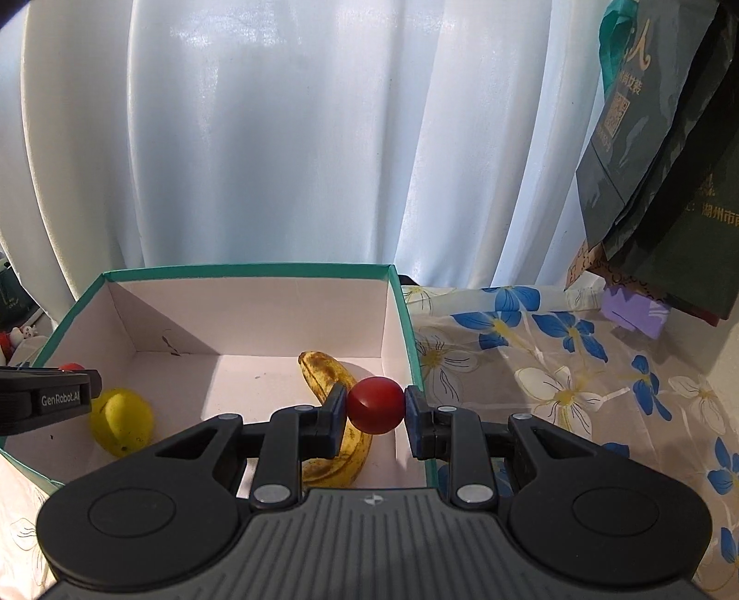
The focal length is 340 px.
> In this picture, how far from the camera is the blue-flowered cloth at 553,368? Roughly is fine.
roughly 34 cm
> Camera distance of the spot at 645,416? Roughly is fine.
roughly 27 cm
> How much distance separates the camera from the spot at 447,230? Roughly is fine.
roughly 44 cm
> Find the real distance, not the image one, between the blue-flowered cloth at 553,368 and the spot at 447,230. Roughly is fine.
roughly 22 cm
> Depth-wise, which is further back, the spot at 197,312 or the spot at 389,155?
the spot at 389,155
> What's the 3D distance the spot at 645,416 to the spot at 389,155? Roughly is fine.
roughly 42 cm
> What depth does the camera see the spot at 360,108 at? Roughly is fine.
roughly 33 cm
